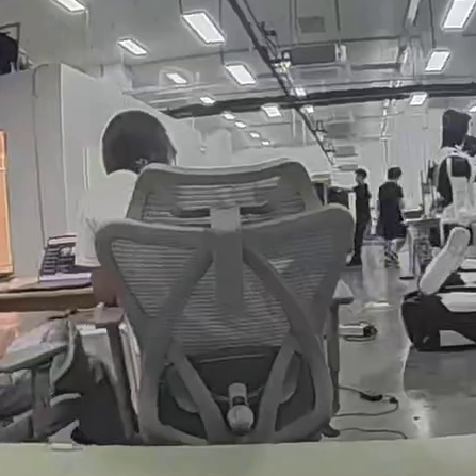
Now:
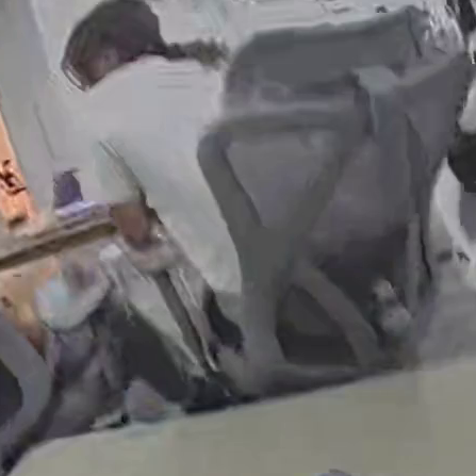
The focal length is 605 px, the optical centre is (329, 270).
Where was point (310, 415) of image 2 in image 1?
[203, 459]
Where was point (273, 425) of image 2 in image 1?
[172, 460]
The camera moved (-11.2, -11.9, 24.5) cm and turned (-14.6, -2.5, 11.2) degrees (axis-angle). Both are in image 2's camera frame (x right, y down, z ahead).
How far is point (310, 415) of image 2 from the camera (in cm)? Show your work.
Match in image 1: (203, 459)
Lens distortion: too large to triangulate
Depth ≈ 92.0 cm
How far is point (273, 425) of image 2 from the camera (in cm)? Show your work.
Match in image 1: (172, 460)
Lens distortion: too large to triangulate
Depth ≈ 92.2 cm
